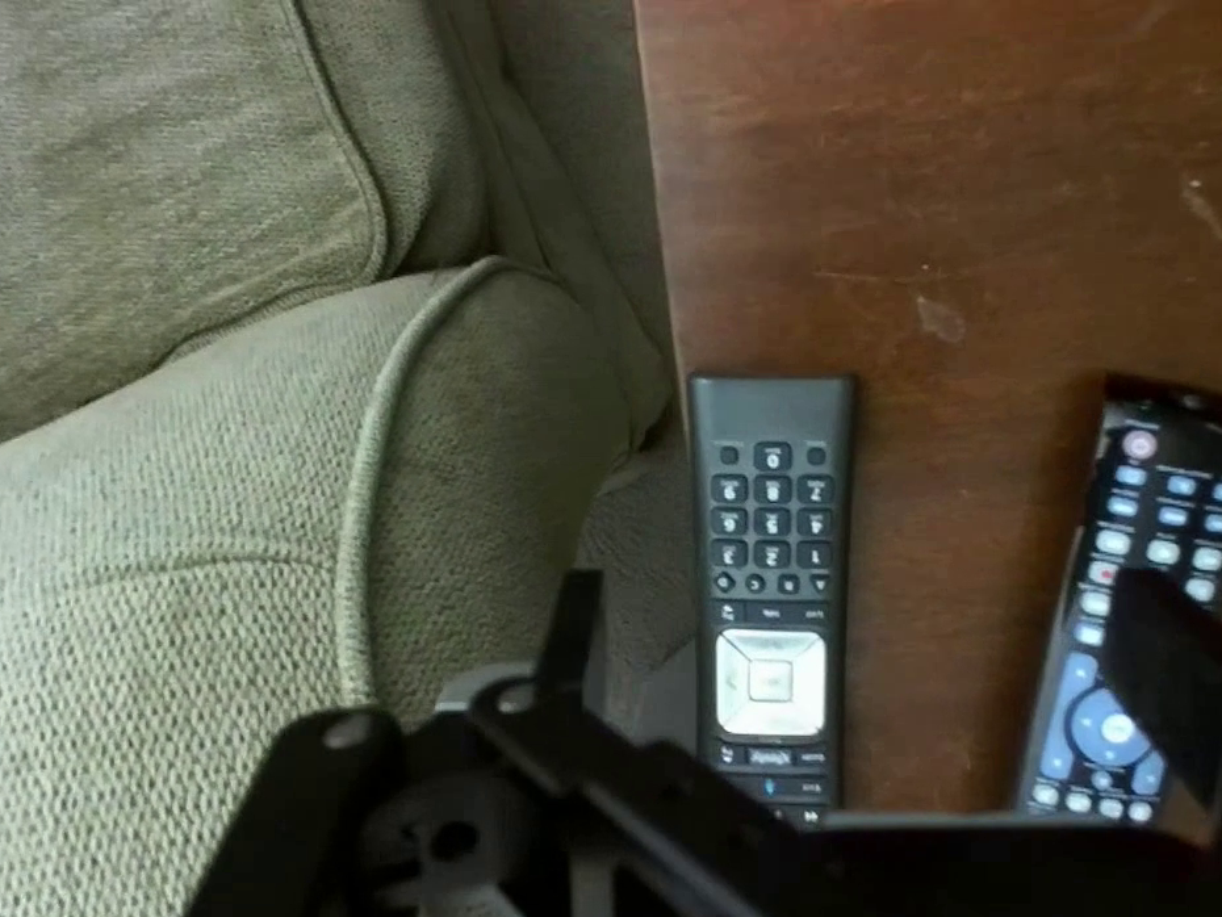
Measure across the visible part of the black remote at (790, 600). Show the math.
Physical span ≈ 4.4 cm
Endpoints: (701, 600), (844, 601)
Apparent span = sqrt((844 - 701)^2 + (601 - 600)^2) = 143 px
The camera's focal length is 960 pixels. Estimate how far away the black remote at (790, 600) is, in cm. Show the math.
Depth = focal length * physical span / apparent span = 960 * 4.4 / 143 = 29.5 cm
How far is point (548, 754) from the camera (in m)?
0.10
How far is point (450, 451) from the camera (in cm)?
33.1
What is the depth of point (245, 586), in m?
0.26
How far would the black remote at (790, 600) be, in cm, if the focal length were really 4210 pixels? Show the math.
Depth = focal length * physical span / apparent span = 4210 * 4.4 / 143 = 129.5 cm
